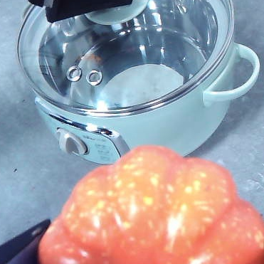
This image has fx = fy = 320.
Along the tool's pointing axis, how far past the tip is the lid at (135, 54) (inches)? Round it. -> 15 in ahead.
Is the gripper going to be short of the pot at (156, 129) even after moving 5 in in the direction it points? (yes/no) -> Yes
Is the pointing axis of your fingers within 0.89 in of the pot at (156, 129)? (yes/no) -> Yes
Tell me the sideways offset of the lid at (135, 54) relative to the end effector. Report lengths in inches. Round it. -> For the lid at (135, 54): 1 in to the left.
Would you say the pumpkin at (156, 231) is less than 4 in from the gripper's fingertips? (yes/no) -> Yes
